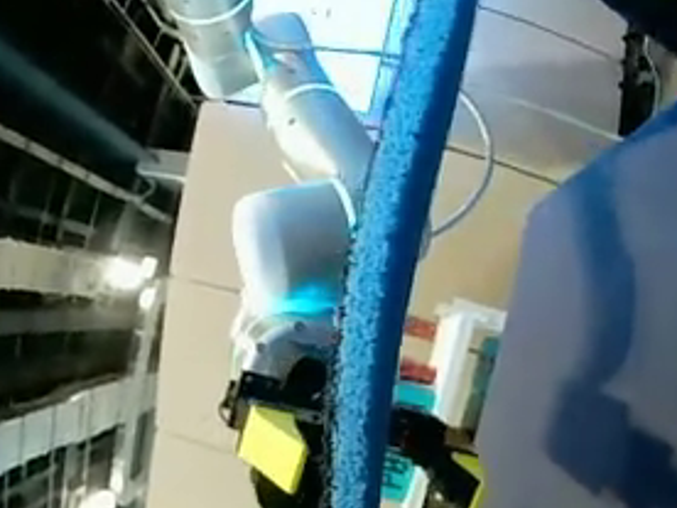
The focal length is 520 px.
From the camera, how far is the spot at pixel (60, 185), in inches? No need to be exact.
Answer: 250
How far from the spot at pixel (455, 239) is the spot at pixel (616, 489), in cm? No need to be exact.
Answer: 176
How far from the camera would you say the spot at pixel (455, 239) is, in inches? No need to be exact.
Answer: 83
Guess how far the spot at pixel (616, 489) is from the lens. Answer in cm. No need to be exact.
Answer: 39
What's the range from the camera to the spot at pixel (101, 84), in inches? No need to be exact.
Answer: 257
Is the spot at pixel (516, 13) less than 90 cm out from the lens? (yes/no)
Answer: No
